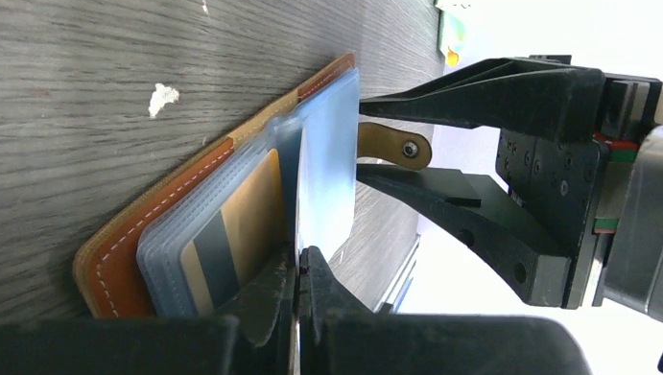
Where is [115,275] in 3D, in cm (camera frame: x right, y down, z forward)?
(-4.6, 1.9, 8.4)

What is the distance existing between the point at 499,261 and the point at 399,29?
18.9cm

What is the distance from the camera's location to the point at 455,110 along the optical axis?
6.91 inches

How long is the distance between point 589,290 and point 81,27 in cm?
17.1

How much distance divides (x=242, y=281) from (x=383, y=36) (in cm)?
19.5

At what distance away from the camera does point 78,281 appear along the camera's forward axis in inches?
3.10

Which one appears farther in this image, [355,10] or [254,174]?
[355,10]

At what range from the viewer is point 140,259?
8.8 centimetres

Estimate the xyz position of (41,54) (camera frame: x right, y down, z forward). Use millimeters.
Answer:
(-49, -23, 67)

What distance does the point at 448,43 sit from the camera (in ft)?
1.587

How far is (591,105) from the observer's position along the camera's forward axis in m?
0.132

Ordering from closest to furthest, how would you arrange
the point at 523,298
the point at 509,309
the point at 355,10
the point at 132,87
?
the point at 132,87
the point at 523,298
the point at 355,10
the point at 509,309

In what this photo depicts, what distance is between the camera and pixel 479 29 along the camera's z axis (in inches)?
21.88

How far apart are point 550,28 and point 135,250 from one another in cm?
57.9

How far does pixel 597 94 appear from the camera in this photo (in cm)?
13.1

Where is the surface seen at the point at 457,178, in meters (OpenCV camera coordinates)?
(0.063, -0.004, 0.214)

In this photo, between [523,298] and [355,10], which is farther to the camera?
[355,10]

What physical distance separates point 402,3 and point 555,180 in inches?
7.12

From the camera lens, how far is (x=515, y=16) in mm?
541

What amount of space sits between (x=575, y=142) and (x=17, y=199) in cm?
14.8

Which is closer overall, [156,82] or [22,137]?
[22,137]

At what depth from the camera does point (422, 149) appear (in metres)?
0.209

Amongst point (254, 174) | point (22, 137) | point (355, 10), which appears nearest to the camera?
point (22, 137)
